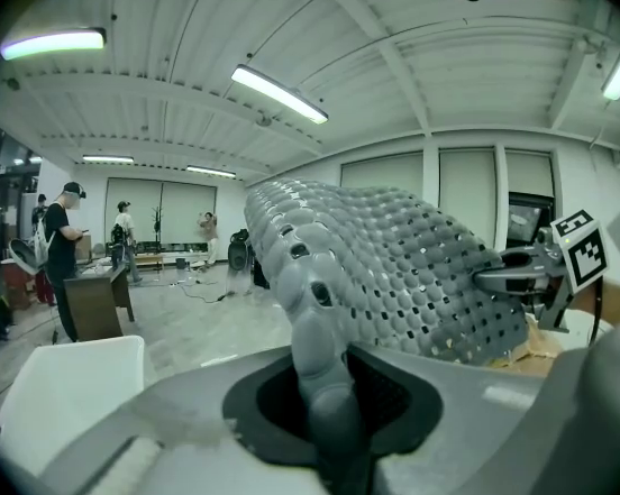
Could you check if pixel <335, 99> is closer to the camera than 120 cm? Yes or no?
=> No.
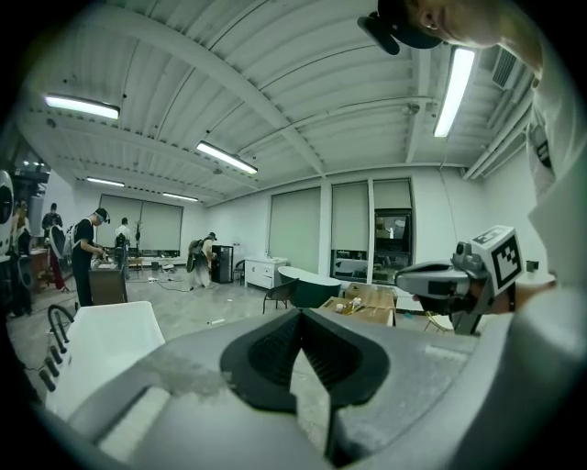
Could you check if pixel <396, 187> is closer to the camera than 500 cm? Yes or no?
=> Yes.
